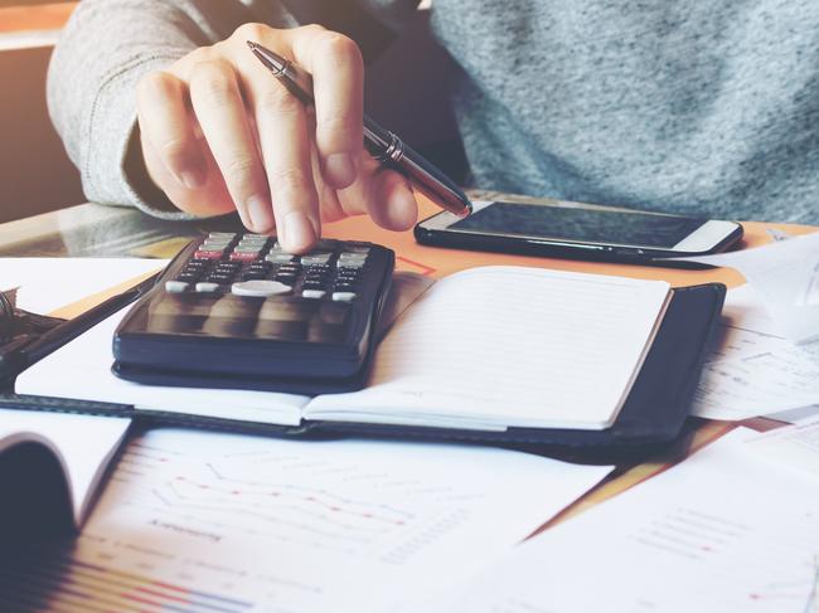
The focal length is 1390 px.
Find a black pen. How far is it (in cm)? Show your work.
Pixel: (376, 139)
Endpoints: (247, 43), (471, 209)
Apparent size = sqrt((471 - 247)**2 + (209 - 43)**2) = 279 px
Real size ~ 13.0 cm
Depth = focal length * real size / apparent size = 1390 * 13.0 / 279 = 64.8 cm
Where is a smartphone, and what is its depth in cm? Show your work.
Pixel: (578, 232)
Endpoints: (417, 227), (740, 237)
Apparent size = sqrt((740 - 417)**2 + (237 - 227)**2) = 323 px
Real size ~ 15.8 cm
Depth = focal length * real size / apparent size = 1390 * 15.8 / 323 = 68.0 cm
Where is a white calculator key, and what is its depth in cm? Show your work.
Pixel: (260, 288)
Endpoints: (231, 288), (291, 288)
Apparent size = 291 - 231 = 60 px
Real size ~ 2.3 cm
Depth = focal length * real size / apparent size = 1390 * 2.3 / 60 = 53.3 cm
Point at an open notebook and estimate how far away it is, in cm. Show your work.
Pixel: (454, 363)
Endpoints: (20, 393), (706, 332)
Apparent size = sqrt((706 - 20)**2 + (393 - 332)**2) = 689 px
Real size ~ 24.9 cm
Depth = focal length * real size / apparent size = 1390 * 24.9 / 689 = 50.2 cm
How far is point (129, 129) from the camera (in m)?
0.728
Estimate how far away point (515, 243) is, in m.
0.669
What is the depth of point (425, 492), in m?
0.448
